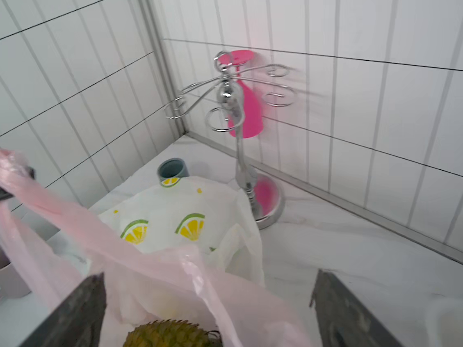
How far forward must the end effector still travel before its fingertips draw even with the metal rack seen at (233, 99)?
39.9 centimeters
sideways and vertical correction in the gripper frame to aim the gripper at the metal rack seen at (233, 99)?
Right by 4.1 centimeters, down by 8.1 centimeters
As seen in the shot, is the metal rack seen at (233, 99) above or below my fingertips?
Above
